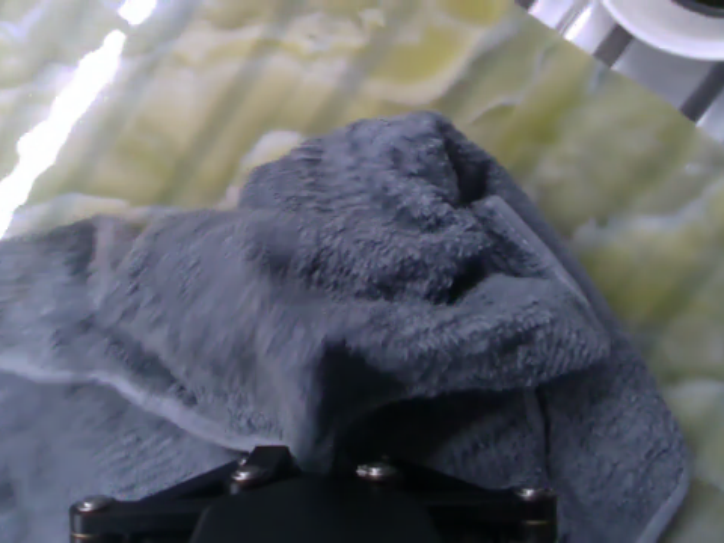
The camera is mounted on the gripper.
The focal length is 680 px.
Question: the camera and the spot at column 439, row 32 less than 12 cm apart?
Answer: No

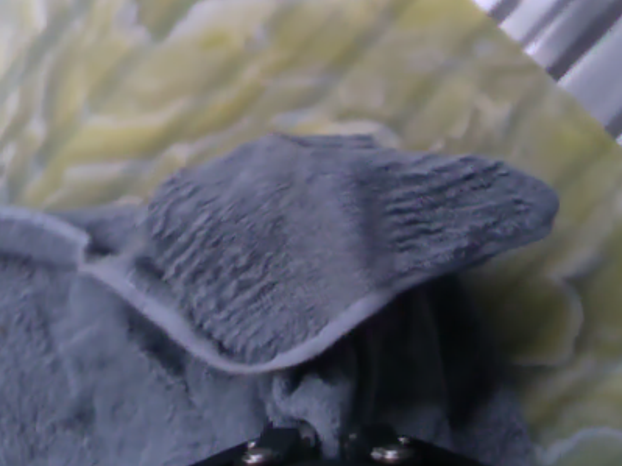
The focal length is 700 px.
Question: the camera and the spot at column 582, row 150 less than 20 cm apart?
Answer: No

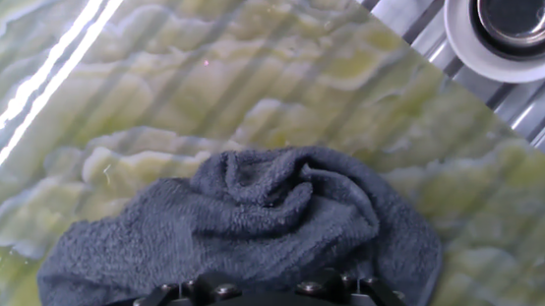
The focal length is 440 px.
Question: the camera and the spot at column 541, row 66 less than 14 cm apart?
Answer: No

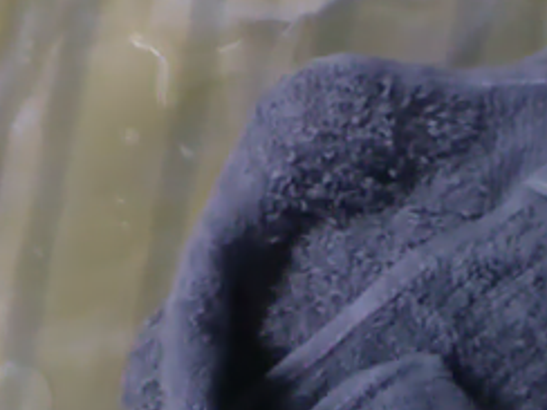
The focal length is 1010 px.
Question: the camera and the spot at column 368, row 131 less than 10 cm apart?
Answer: No

